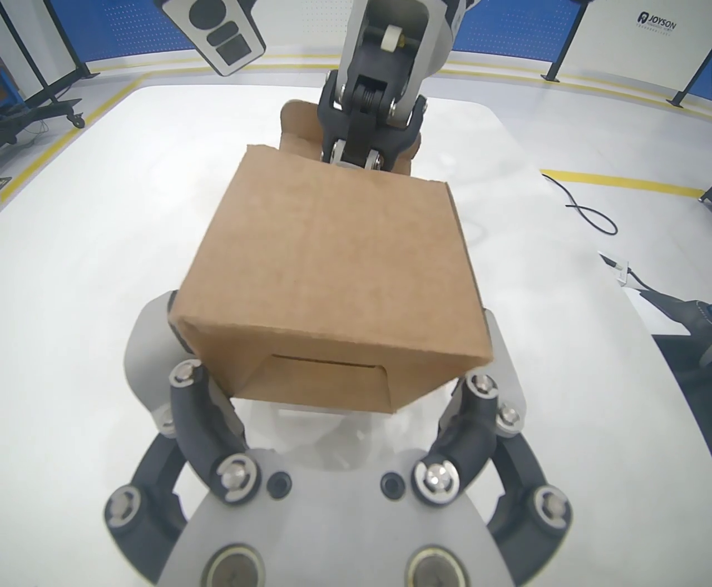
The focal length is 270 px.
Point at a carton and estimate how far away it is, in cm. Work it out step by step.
Position in the image: (332, 267)
Opposite edges: (209, 227), (486, 327)
Apparent size = sqrt((486 - 209)^2 + (327 - 227)^2) = 294 px
Actual size: about 8.4 cm
Distance from the camera = focal length * actual size / apparent size = 270 * 8.4 / 294 = 7.7 cm
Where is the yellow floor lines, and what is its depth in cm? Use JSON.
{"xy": [611, 180], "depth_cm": 136.4}
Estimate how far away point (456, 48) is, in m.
2.239
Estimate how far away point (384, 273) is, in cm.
7.8
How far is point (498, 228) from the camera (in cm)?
25.2
